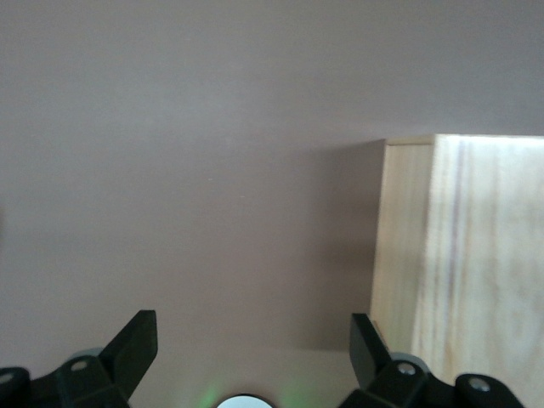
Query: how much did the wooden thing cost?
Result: can't tell from the photo
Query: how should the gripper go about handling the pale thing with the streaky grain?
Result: come at it slowly and grip it gently so the surface doesn't get scratched or knocked.
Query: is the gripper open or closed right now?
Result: it's open
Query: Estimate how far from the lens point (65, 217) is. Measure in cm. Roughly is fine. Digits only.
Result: 63
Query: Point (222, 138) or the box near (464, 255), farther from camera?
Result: point (222, 138)
